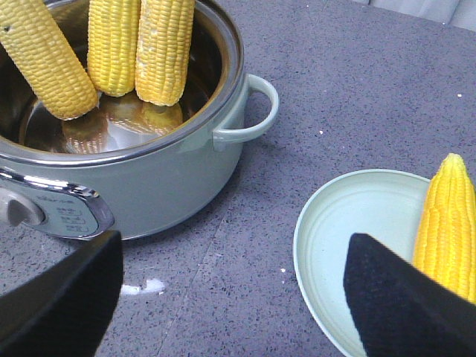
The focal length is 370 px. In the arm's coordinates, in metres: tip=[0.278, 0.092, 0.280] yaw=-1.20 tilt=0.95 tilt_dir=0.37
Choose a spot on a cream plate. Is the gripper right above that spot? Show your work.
Cream plate: at (375, 202)
Going straight down, the gripper lands at: (231, 350)
Error right in the image ≈ 0.144 m
Error up in the image ≈ 0.135 m
Image right, in the arm's axes = (cos(yaw), sin(yaw)) = (cos(-1.20), sin(-1.20)) = (0.362, -0.932)
Image up, in the arm's axes = (-sin(yaw), cos(yaw)) = (0.932, 0.362)
Move = error right × image right + error up × image up = 0.144 × (0.362, -0.932) + 0.135 × (0.932, 0.362) = (0.178, -0.085) m
New position = tip + move = (0.278, 0.092) + (0.178, -0.085) = (0.456, 0.007) m
Length of the move = √(0.178² + (-0.085)²) = 0.197 m
Lined up (within 0.02 m)? 0.197 ≥ 0.02, so no
